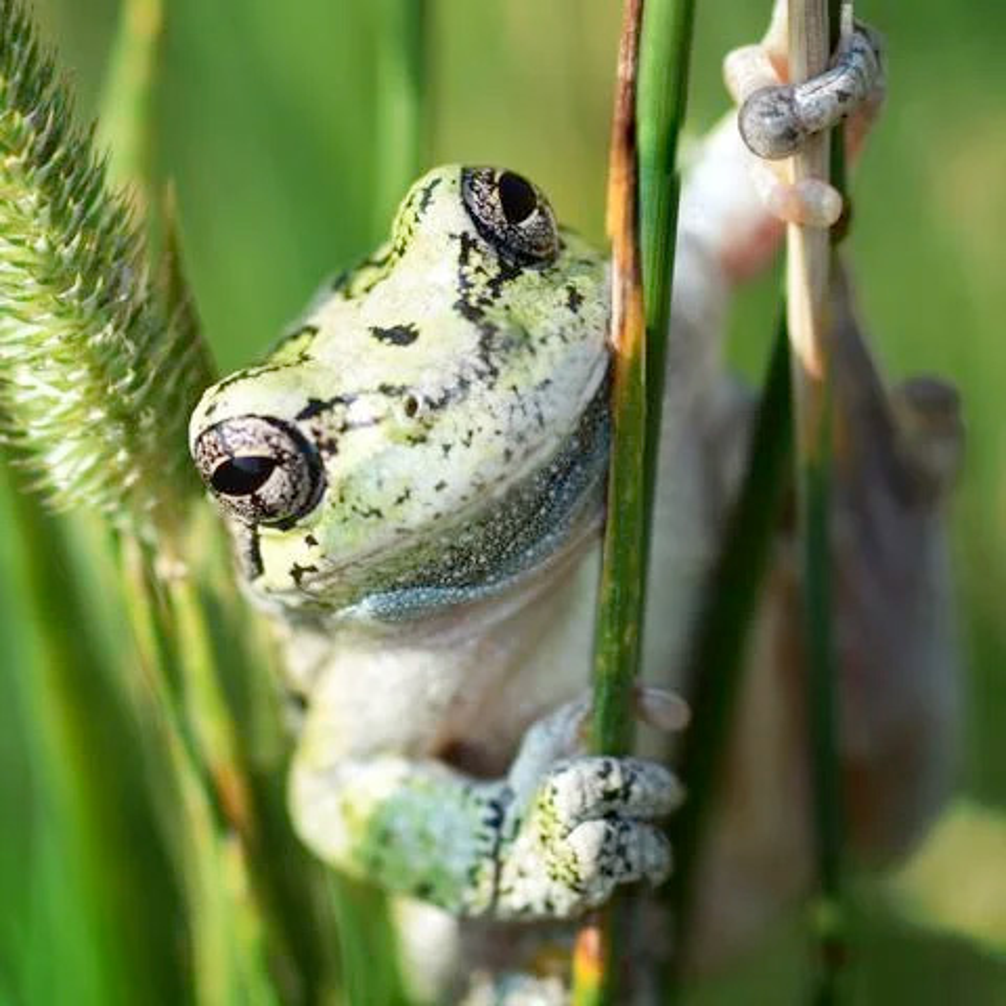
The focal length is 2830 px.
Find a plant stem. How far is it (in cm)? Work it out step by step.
Position in the image: (726, 636)
Opposite edges: (669, 988), (782, 315)
Apparent size = sqrt((782 - 669)^2 + (988 - 315)^2) = 682 px
Real size ≈ 3.1 cm
Depth = focal length * real size / apparent size = 2830 * 3.1 / 682 = 12.9 cm
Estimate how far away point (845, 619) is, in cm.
15.6
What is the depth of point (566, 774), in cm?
12.4
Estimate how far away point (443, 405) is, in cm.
12.1
